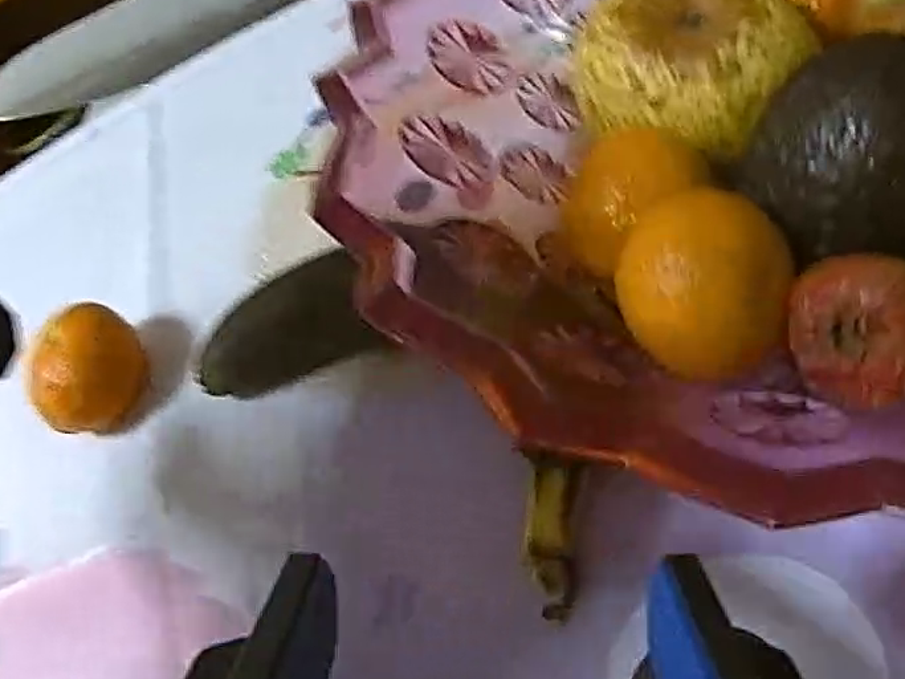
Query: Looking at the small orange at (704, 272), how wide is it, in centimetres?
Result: 3.7
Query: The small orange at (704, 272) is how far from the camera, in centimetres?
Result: 15.4
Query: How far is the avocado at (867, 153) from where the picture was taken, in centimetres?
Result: 15.7
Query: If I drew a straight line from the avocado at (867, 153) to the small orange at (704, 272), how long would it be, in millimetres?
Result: 48
